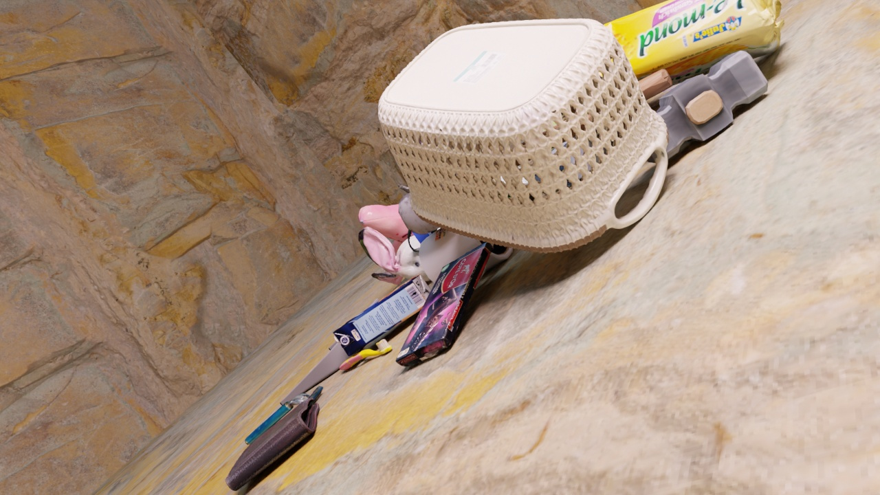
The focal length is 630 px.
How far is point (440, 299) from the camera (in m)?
0.643
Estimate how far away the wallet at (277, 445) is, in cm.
69.9
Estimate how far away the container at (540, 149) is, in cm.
56.6
